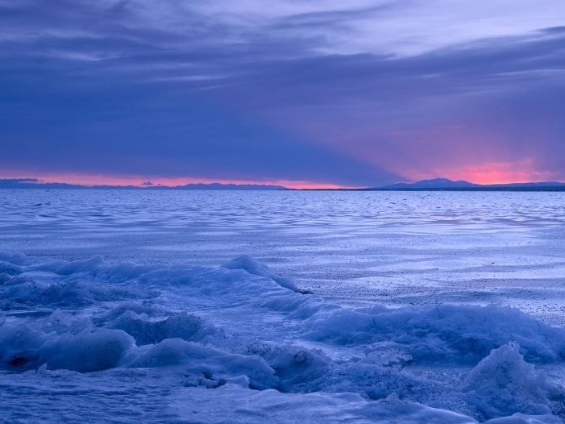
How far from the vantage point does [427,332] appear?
24.3ft

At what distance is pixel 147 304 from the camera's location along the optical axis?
9.46 metres

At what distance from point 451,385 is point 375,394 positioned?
65 cm

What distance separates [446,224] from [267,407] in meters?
25.1

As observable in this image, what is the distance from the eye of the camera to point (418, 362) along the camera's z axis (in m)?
6.65

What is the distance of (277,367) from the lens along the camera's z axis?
631 cm

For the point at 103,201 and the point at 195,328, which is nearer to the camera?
the point at 195,328

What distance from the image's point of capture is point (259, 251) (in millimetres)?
17620

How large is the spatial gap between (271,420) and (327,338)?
2.88 meters

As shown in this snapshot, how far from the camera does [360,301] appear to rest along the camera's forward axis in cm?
993

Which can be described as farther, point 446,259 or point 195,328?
point 446,259

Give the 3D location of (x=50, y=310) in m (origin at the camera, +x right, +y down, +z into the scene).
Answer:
(-2.97, 1.27, 9.54)

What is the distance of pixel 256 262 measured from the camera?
12.5 metres

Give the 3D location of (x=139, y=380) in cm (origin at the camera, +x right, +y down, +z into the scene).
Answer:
(-115, 137, 593)

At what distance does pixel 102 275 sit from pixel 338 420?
326 inches

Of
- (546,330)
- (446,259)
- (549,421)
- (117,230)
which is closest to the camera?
(549,421)

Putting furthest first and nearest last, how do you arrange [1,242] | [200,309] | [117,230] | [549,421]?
[117,230] > [1,242] > [200,309] > [549,421]

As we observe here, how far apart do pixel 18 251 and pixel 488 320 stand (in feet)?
38.3

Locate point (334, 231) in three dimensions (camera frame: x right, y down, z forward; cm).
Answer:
(188, 71, 2524)

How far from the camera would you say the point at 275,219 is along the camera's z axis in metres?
34.8

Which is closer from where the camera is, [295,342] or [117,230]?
[295,342]

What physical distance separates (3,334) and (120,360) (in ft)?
5.20

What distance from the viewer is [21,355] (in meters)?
6.96
